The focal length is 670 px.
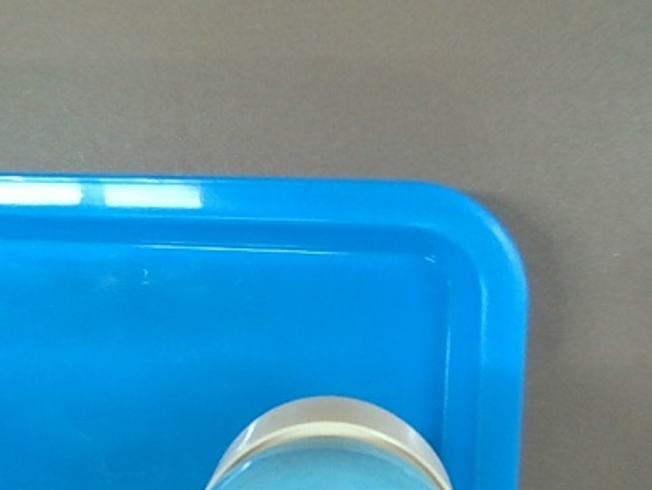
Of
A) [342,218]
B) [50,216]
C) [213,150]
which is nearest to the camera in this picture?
[342,218]

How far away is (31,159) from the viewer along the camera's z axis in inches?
10.34

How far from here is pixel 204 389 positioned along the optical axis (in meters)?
0.251

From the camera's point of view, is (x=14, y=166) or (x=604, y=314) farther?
(x=14, y=166)

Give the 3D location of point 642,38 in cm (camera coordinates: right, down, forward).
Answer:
(10.5, -6.8, 21.8)

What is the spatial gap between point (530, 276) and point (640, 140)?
58 mm

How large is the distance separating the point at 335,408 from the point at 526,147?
0.413ft

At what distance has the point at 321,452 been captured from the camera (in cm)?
12.4

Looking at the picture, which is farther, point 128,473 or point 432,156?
point 128,473

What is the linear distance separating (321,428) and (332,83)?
140 millimetres

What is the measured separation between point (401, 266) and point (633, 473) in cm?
11.0

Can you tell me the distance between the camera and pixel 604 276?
0.223 metres

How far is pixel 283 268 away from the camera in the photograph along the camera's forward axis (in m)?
0.242

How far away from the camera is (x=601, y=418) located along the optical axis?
0.224 metres

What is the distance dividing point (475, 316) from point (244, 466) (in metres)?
0.104

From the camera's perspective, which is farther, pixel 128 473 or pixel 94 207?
pixel 128 473

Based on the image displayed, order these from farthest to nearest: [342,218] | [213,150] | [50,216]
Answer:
[213,150] → [50,216] → [342,218]

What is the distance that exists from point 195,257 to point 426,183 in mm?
94

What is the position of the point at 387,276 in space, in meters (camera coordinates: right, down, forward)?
(0.022, 0.011, 0.234)

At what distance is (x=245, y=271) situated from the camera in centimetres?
24.5

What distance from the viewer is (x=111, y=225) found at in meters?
0.237

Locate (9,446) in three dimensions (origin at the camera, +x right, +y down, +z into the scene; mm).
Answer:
(-126, 81, 269)

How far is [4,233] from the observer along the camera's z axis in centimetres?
25.9
